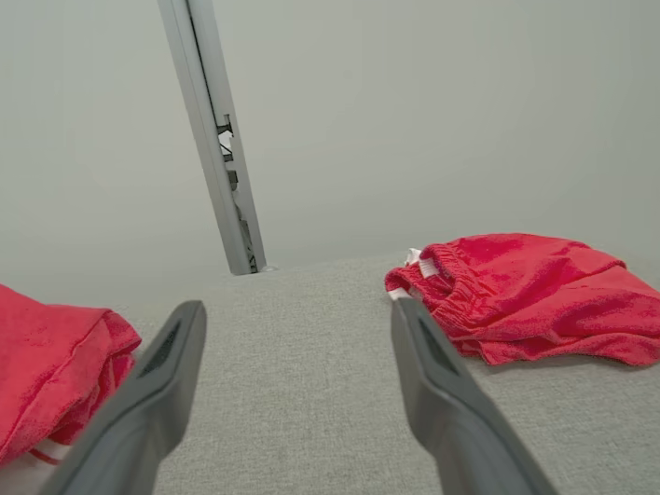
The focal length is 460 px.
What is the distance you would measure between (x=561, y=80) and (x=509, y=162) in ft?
0.460

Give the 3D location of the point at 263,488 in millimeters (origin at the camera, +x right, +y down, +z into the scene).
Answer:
(-35, 124, 240)

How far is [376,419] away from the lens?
275mm

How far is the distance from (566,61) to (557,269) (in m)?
0.508

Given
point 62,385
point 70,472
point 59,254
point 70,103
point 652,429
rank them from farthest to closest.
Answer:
1. point 59,254
2. point 70,103
3. point 652,429
4. point 62,385
5. point 70,472

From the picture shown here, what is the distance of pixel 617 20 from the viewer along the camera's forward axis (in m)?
0.696

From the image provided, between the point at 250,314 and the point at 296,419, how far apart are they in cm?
13.8

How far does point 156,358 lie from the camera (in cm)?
8.7

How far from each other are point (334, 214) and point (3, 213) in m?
0.538

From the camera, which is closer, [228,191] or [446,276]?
[446,276]

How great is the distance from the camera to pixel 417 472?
9.54 inches

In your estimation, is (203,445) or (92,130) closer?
(203,445)

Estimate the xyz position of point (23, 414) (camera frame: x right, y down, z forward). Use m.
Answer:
(-0.144, 0.079, 0.207)

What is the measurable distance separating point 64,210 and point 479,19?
0.696 metres

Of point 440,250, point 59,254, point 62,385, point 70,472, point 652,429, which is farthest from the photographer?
point 59,254

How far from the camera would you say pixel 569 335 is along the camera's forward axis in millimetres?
304

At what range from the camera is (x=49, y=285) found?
2.506 ft

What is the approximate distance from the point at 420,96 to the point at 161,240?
1.548 feet

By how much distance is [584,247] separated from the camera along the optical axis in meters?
0.387

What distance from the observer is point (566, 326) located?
0.302 m

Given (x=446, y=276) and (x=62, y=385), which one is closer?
(x=62, y=385)

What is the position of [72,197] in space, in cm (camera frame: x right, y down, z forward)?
(-41.1, -8.0, 70.8)

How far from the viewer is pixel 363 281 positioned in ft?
1.434
